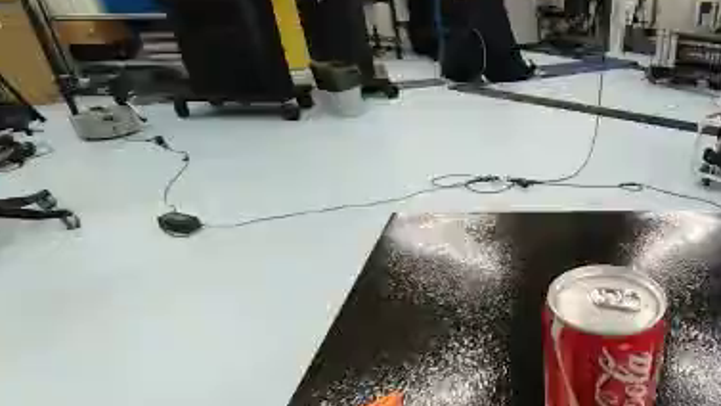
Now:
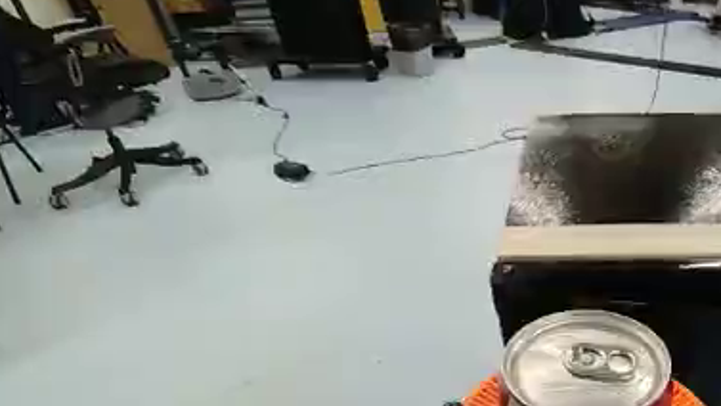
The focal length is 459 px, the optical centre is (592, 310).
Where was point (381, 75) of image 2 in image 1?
[304, 115]
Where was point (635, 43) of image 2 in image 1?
[575, 89]
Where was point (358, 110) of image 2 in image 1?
[272, 152]
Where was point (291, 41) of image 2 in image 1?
[199, 78]
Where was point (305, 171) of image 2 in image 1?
[195, 223]
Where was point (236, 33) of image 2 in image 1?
[141, 67]
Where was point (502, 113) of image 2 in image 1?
[433, 160]
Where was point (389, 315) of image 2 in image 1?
out of view
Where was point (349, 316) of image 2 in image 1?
out of view
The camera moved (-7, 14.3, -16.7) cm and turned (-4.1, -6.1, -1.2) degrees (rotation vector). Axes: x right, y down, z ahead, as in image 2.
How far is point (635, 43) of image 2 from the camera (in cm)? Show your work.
Match in image 1: (575, 89)
Lens distortion: small
Corrected for the turn = (575, 89) rotated by (4.1, 6.1, 1.2) degrees = (629, 47)
Shift in x = 629 - 635 = -6 px, too small to triangulate
Depth ≈ 510.8 cm
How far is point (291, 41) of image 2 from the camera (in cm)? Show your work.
Match in image 1: (199, 78)
Lens distortion: too large to triangulate
Depth ≈ 363.1 cm
